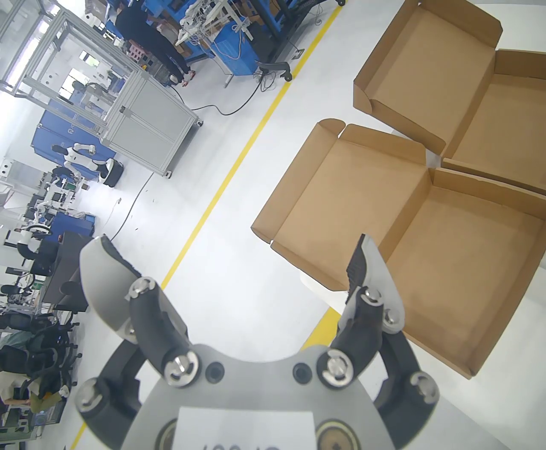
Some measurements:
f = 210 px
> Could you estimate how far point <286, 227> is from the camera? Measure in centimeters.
49.6 centimeters.
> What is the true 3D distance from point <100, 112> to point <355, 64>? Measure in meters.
About 2.667 meters apart.
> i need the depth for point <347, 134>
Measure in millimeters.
470 millimeters.
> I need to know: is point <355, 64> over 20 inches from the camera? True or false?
True.
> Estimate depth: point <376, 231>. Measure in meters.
Approximately 0.415 meters.
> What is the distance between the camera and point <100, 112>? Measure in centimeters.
I'd estimate 220.9 centimeters.
